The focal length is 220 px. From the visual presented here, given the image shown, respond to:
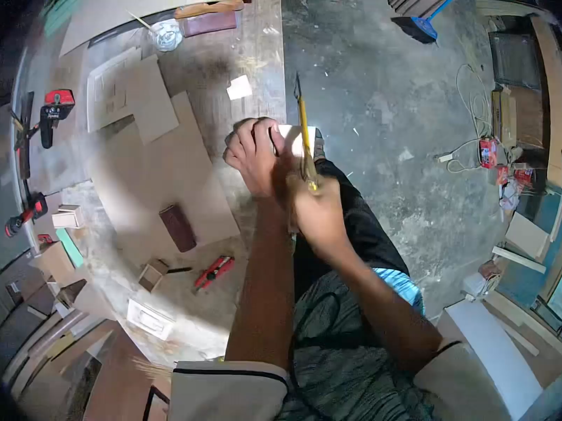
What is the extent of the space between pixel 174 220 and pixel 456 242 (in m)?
2.101

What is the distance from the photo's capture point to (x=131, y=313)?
0.544 m

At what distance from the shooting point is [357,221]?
2.067 ft

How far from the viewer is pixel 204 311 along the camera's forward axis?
0.530m

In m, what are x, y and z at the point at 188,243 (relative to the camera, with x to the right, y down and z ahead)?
(-0.199, 0.069, 0.429)

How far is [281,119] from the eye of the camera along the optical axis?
0.372 metres

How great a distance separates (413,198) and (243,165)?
1360 mm

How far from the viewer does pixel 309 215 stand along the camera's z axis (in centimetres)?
25.5

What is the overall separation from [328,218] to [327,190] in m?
0.045

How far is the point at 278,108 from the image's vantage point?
0.365m

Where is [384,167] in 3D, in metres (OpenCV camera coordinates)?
(0.644, -0.272, 1.228)

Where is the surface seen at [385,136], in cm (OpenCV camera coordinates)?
(63.0, -45.5, 115.0)

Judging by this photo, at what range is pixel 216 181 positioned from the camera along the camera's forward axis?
0.411 metres

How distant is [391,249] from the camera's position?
551 mm

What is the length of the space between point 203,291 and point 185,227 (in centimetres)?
19.1

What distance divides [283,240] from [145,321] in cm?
61.0

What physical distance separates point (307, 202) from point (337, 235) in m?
0.054

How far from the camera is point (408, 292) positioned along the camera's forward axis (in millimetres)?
437
